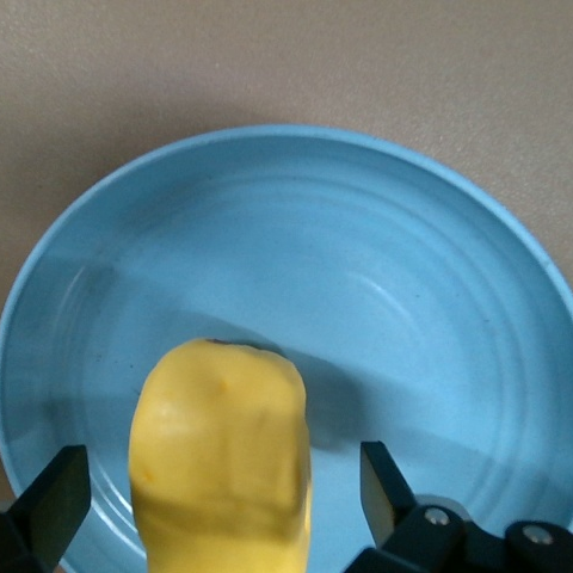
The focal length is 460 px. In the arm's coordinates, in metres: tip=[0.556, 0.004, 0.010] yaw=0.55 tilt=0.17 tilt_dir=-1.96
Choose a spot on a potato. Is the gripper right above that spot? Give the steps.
Potato: at (222, 455)
Spot straight below the gripper: (225, 456)
Error right in the picture ≈ 0.006 m
Error up in the picture ≈ 0.019 m
Picture right, in the arm's axes = (cos(yaw), sin(yaw)) = (cos(0.55), sin(0.55)) = (0.853, 0.523)
Picture up, in the arm's axes = (-sin(yaw), cos(yaw)) = (-0.523, 0.853)
Move = error right × picture right + error up × picture up = 0.006 × (0.853, 0.523) + 0.019 × (-0.523, 0.853) = (-0.005, 0.019) m
New position = tip + move = (0.556, 0.004) + (-0.005, 0.019) = (0.551, 0.023) m
Length of the move = √((-0.005)² + 0.019²) = 0.01965 m
Lined up (within 0.02 m)? 0.01965 < 0.02, so yes
